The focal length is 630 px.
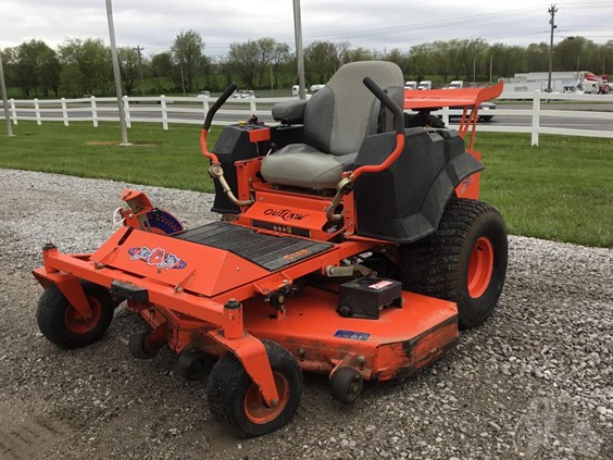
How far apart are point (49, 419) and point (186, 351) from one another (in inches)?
27.4

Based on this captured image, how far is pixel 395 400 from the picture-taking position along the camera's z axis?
2.97 metres

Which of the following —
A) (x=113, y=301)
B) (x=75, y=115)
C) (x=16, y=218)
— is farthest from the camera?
(x=75, y=115)

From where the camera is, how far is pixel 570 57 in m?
62.0

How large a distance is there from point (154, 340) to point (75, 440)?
662 mm

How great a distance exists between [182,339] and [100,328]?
862 mm

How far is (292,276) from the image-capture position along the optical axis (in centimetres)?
311

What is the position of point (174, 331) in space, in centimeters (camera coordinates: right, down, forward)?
(-66, 51, 317)

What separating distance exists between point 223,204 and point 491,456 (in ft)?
8.00

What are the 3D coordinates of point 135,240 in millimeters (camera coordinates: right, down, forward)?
(-925, 59, 3415)

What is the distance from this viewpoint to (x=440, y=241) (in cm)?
358

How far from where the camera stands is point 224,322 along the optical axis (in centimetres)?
261

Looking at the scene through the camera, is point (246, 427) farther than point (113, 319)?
No

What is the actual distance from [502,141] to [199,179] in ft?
22.2

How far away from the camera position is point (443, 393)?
9.93ft

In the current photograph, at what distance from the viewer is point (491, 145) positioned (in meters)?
12.3

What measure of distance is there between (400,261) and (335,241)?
42 cm

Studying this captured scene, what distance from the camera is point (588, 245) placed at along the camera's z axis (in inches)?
211

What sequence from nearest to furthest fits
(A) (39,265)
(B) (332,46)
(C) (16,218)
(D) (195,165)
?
(A) (39,265) < (C) (16,218) < (D) (195,165) < (B) (332,46)

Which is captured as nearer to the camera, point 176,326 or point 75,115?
point 176,326

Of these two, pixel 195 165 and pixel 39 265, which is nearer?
pixel 39 265

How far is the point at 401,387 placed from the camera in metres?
3.09

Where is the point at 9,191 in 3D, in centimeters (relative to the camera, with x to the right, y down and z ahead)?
(-404, -52, 857)
